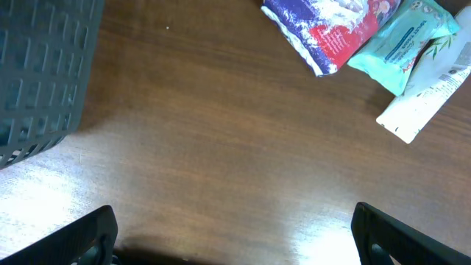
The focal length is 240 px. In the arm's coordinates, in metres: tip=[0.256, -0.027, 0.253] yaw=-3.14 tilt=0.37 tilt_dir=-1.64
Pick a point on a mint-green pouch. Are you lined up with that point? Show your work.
Mint-green pouch: at (421, 22)
Where the gripper would land: (229, 140)
Error right in the picture ≈ 0.244 m
Error up in the picture ≈ 0.162 m
Picture right, in the arm's axes = (cos(yaw), sin(yaw)) = (cos(-3.14), sin(-3.14)) = (-1.000, -0.002)
Picture up, in the arm's axes = (-sin(yaw), cos(yaw)) = (0.002, -1.000)
Move = error right * picture right + error up * picture up = 0.244 * (-1.000, -0.002) + 0.162 * (0.002, -1.000) = (-0.244, -0.162) m
Target = tip + move = (0.256, -0.027) + (-0.244, -0.162) = (0.012, -0.189) m
Length of the move = sqrt((-0.244)^2 + (-0.162)^2) = 0.293 m
Lined up (within 0.02 m)? 0.293 >= 0.02, so no
